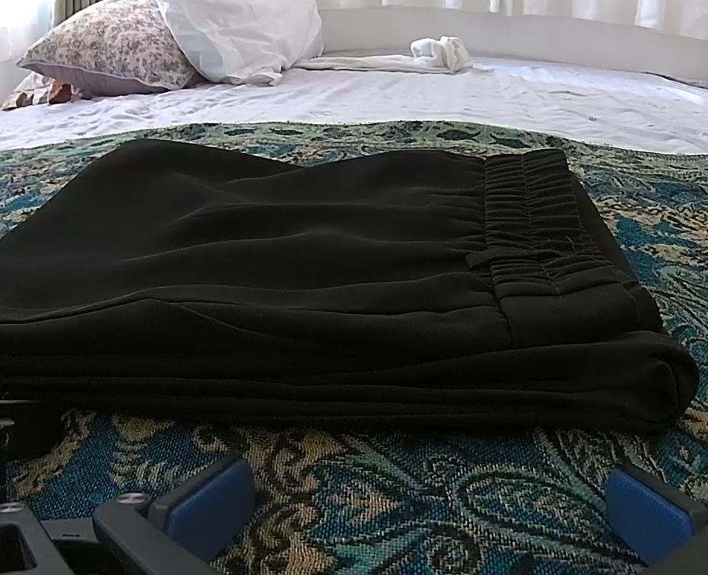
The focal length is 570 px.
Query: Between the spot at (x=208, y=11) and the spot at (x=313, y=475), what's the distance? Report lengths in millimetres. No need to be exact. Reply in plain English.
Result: The spot at (x=208, y=11) and the spot at (x=313, y=475) sit about 1054 mm from each other.
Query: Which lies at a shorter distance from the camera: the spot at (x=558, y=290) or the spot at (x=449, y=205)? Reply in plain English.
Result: Between the spot at (x=558, y=290) and the spot at (x=449, y=205), the one that comes first in depth is the spot at (x=558, y=290).
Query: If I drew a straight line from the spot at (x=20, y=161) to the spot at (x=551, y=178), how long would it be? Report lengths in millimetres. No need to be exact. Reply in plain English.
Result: The distance from the spot at (x=20, y=161) to the spot at (x=551, y=178) is 596 mm.
